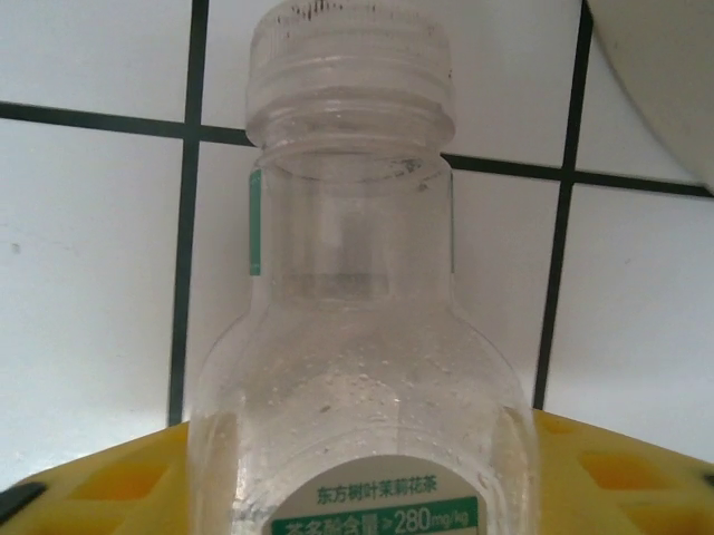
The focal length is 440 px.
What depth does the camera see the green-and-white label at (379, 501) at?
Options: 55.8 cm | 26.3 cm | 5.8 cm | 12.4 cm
5.8 cm
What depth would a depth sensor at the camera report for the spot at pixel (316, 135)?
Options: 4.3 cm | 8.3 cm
8.3 cm
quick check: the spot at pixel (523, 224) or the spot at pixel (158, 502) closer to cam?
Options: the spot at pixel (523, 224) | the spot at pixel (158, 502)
the spot at pixel (158, 502)
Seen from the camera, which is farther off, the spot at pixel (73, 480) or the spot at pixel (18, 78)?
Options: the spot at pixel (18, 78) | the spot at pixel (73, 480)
the spot at pixel (18, 78)
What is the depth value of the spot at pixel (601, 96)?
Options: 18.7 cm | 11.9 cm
11.9 cm
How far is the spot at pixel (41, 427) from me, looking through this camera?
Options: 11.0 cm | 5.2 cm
11.0 cm
